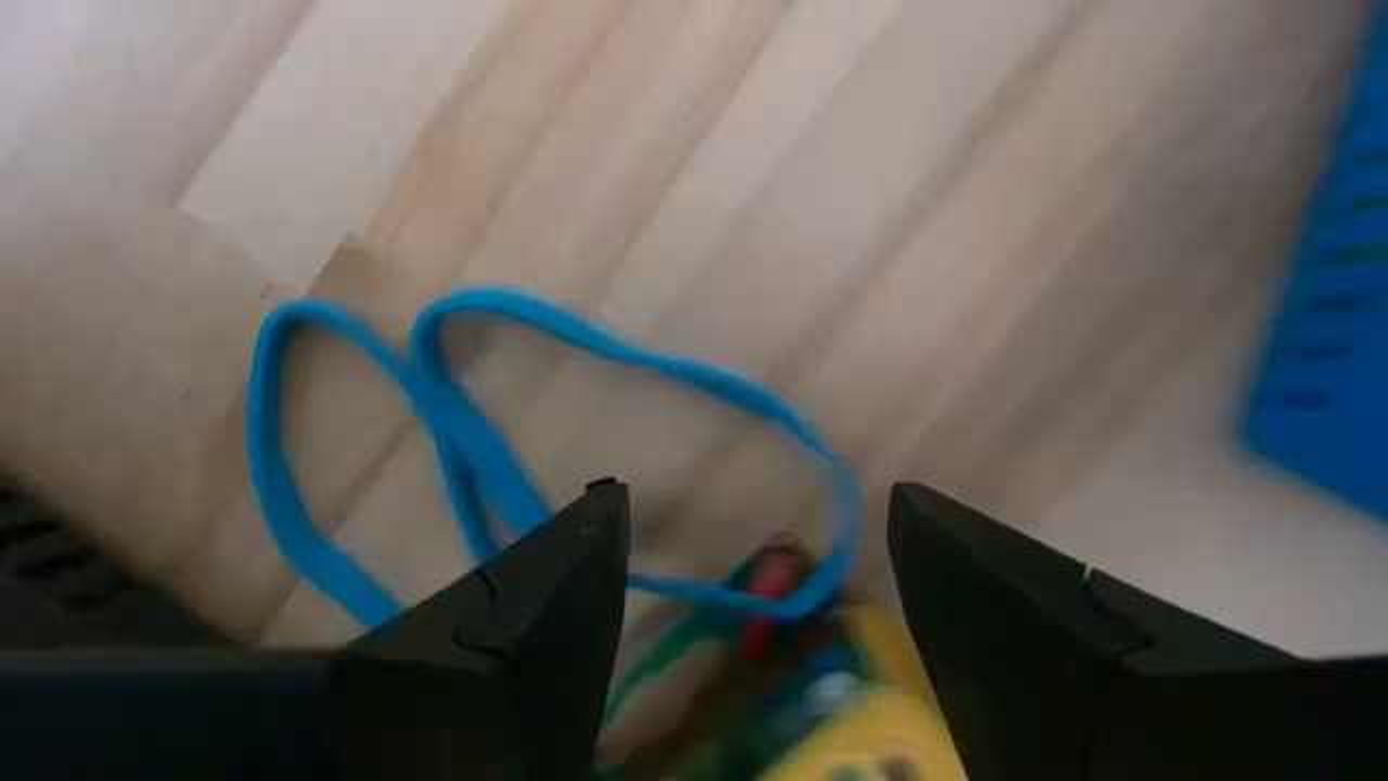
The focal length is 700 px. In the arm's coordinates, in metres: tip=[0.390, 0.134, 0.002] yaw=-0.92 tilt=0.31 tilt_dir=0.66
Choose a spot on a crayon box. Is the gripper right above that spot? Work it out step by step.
Crayon box: pixel (836, 706)
Where the gripper would land: (762, 514)
Gap right in the image ~ 0.008 m
Gap up in the image ~ -0.022 m
Image right, in the arm's axes = (cos(yaw), sin(yaw)) = (cos(-0.92), sin(-0.92)) = (0.606, -0.796)
Image up, in the arm's axes = (-sin(yaw), cos(yaw)) = (0.796, 0.606)
Move = gap right * image right + gap up * image up = 0.008 * (0.606, -0.796) + (-0.022) * (0.796, 0.606) = (-0.013, -0.020) m
Goal = tip + move = (0.390, 0.134) + (-0.013, -0.020) = (0.377, 0.114) m
Length of the move = sqrt((-0.013)**2 + (-0.020)**2) = 0.024 m
Lined up (within 0.02 m)? 0.024 >= 0.02, so no
